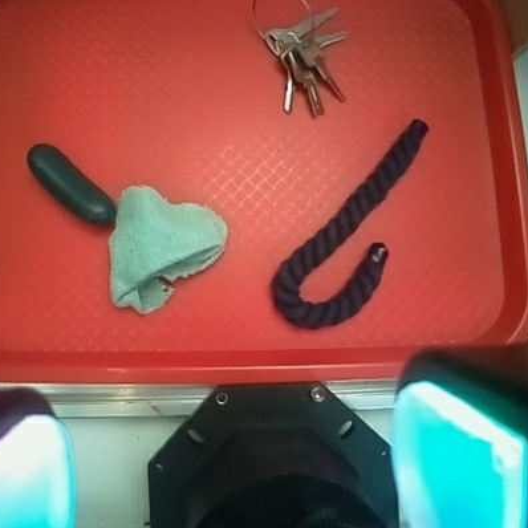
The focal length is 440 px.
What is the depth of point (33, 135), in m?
0.296
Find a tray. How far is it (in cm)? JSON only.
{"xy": [98, 47], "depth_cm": 30.2}
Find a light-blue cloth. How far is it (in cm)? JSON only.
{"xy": [165, 244], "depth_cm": 25.9}
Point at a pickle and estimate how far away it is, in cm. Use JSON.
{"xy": [68, 179], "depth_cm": 27.5}
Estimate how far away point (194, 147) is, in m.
0.296
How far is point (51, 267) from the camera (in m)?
0.287
